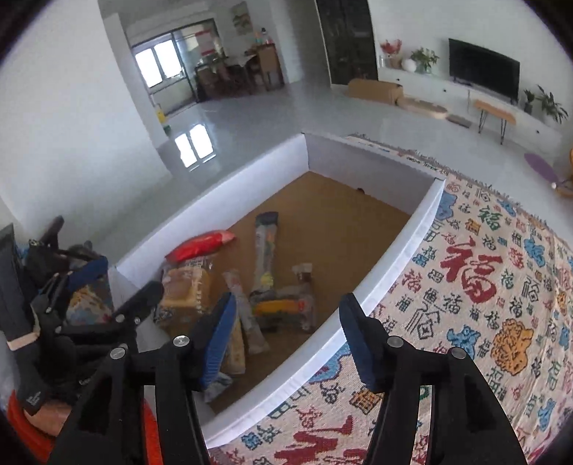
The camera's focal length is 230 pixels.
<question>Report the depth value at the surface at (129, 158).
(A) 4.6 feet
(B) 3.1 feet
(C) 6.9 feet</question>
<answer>A</answer>
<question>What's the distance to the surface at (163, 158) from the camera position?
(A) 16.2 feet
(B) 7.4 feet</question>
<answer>B</answer>
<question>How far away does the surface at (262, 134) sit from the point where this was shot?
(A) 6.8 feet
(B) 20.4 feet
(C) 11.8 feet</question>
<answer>A</answer>
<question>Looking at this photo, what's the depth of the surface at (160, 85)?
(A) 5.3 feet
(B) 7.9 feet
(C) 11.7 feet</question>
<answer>C</answer>
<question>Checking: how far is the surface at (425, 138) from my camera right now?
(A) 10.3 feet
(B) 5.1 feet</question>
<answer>B</answer>
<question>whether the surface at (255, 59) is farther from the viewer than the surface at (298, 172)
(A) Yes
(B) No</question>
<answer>A</answer>
